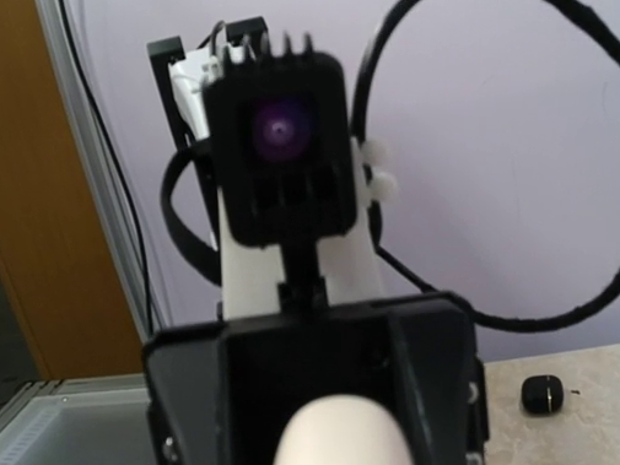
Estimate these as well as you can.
* **depth order the surface at (x=395, y=58) vs the surface at (x=249, y=378) - farther:** the surface at (x=395, y=58)
* **camera-to-surface at (x=527, y=104) distance:** 67.6cm
* **the surface at (x=163, y=385) distance to camera:** 15.0cm
